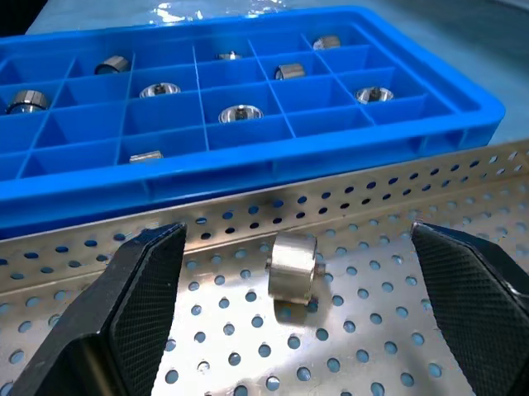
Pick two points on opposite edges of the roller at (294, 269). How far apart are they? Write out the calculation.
True size ≈ 3.4 cm
Edges: (291, 302), (299, 234)
Size in the image = √((299 - 291)² + (302 - 234)²) = 68 px
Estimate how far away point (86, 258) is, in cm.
17.3
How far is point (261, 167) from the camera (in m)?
0.176
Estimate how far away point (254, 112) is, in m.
0.244
